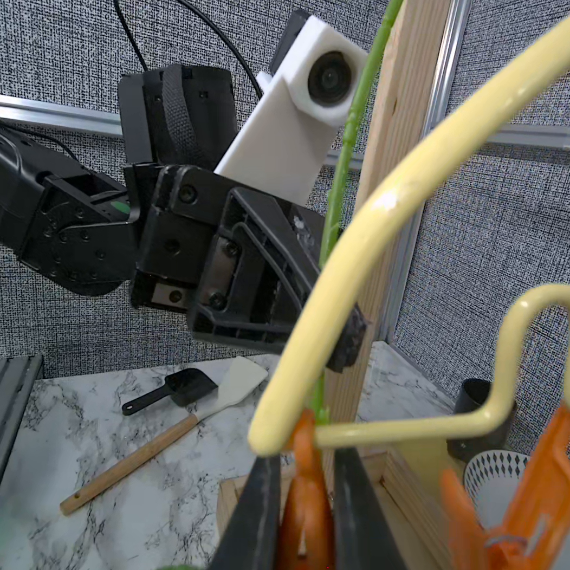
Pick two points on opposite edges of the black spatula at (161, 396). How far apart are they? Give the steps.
True span ≈ 13.8 cm
Opposite edges: (123, 412), (208, 377)
Span in the image = √((208 − 123)² + (412 − 377)²) = 92 px
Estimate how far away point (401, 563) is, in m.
0.062
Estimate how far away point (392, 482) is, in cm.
47.9
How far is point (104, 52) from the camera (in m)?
0.549
